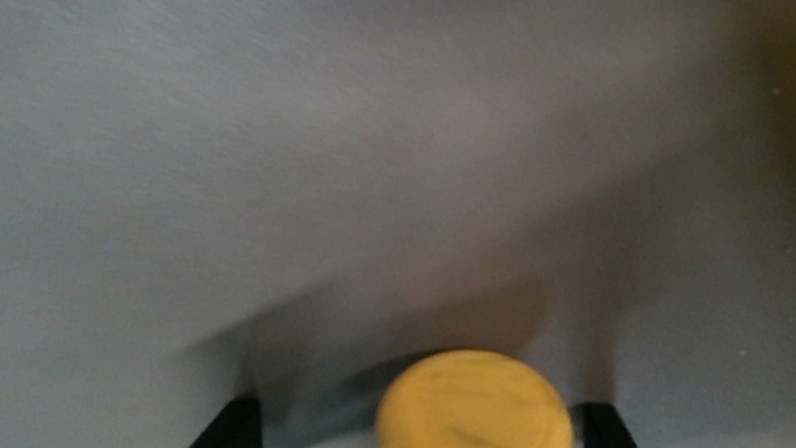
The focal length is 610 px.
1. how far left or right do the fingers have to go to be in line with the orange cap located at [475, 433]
12 millimeters right to line up with the orange cap located at [475, 433].
